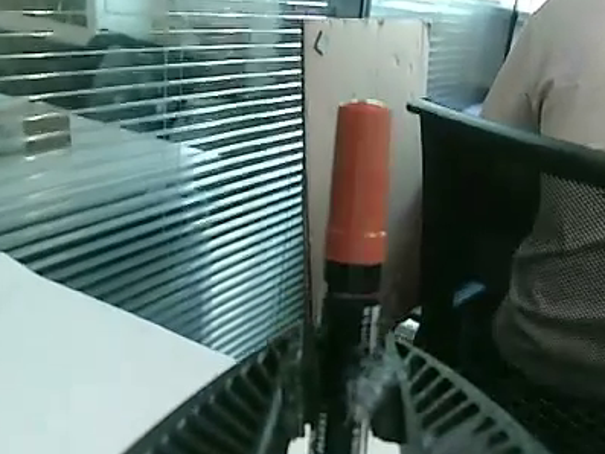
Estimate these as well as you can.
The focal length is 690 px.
How far into the scene is the marker at x=334, y=381, counting from the camera (meters)?
0.128 meters
The spot at pixel x=579, y=274 or the spot at pixel x=206, y=311: which one is farther away from the camera?
the spot at pixel x=206, y=311
Which is more close to camera, the spot at pixel x=570, y=218 or the spot at pixel x=185, y=151?
the spot at pixel x=570, y=218
What's the z-distance of the spot at pixel x=203, y=51 from the camera (meters)?
1.016 meters
